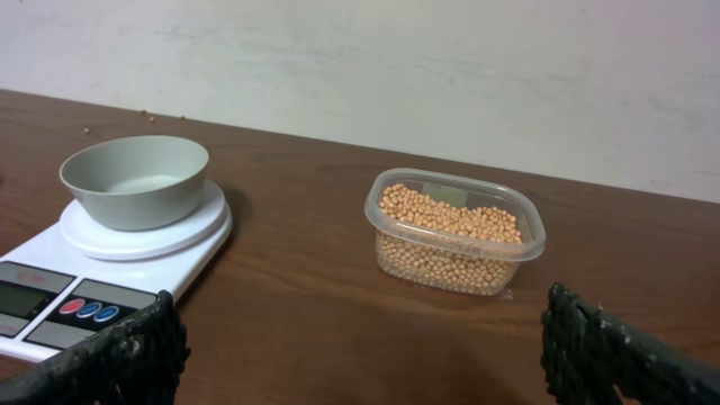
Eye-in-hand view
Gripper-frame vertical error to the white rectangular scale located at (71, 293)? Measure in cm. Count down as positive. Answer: 11.2
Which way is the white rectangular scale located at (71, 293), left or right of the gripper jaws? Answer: left
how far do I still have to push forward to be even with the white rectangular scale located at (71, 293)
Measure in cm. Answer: 15.3
